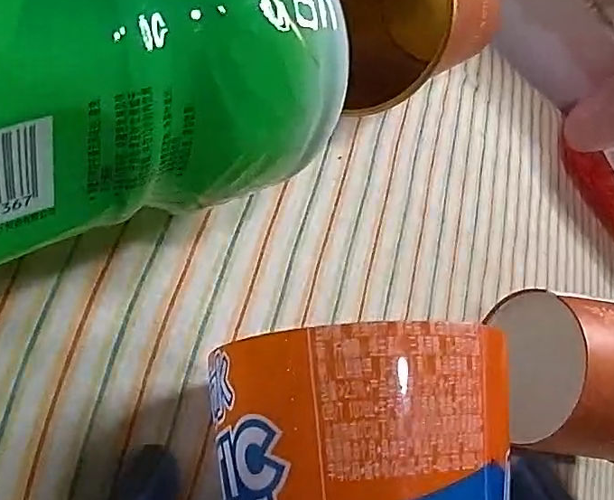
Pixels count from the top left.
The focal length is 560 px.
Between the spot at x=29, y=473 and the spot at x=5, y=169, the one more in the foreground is the spot at x=5, y=169.
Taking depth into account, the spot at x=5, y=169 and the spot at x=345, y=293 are 4.4 in apart.
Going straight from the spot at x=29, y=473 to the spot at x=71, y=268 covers 1.8 in.
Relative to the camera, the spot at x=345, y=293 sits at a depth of 6.5 in.
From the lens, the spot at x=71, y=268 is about 4.7 in away.
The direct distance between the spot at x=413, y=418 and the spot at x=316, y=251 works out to 3.3 in.
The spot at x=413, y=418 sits 3.3 in from the camera.
